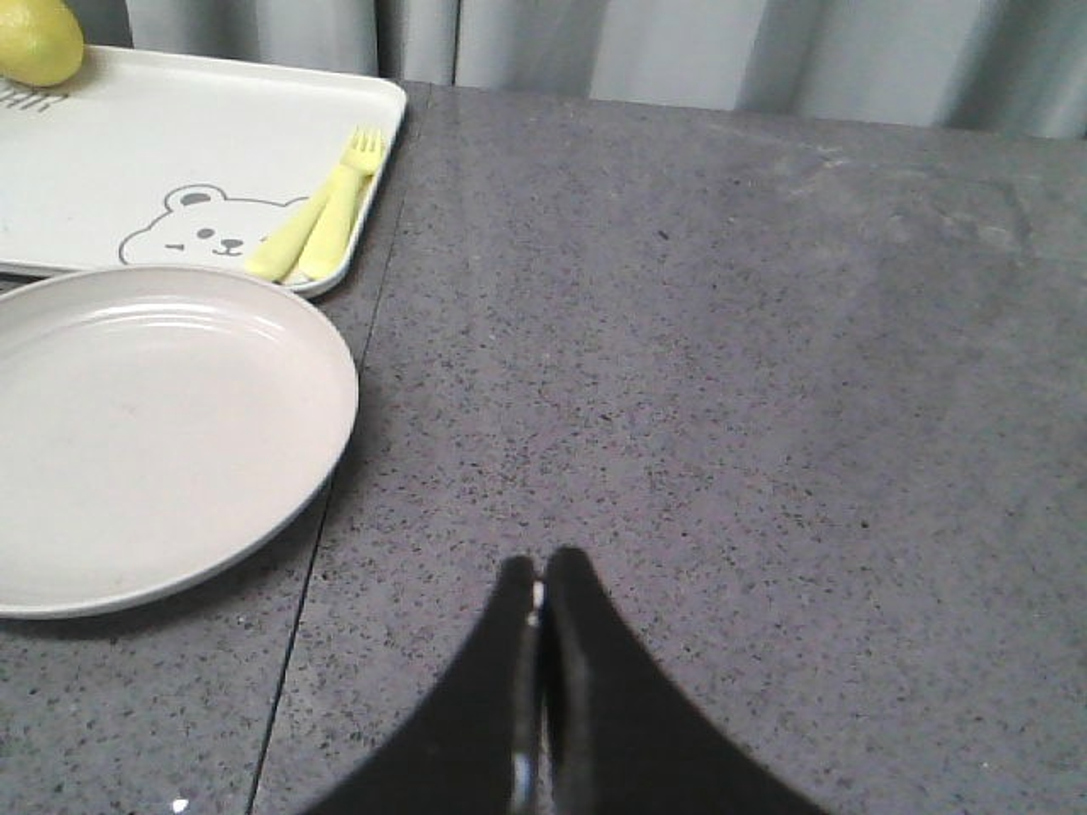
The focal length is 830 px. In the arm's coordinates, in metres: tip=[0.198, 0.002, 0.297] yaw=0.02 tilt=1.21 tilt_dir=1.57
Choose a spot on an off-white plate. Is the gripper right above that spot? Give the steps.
Off-white plate: at (179, 403)
Going straight down, the gripper lands: below the picture
Gap right in the picture ≈ -0.165 m
Gap up in the picture ≈ 0.224 m
Picture right, in the arm's axes = (cos(yaw), sin(yaw)) = (cos(0.02), sin(0.02)) = (1.000, 0.020)
Picture up, in the arm's axes = (-sin(yaw), cos(yaw)) = (-0.020, 1.000)
Move = gap right * picture right + gap up * picture up = -0.165 * (1.000, 0.020) + 0.224 * (-0.020, 1.000) = (-0.169, 0.221) m
Target = tip + move = (0.198, 0.002) + (-0.169, 0.221) = (0.029, 0.223) m
Length of the move = sqrt((-0.169)^2 + 0.221^2) = 0.278 m
Lined up (within 0.02 m)? 0.278 >= 0.02, so no
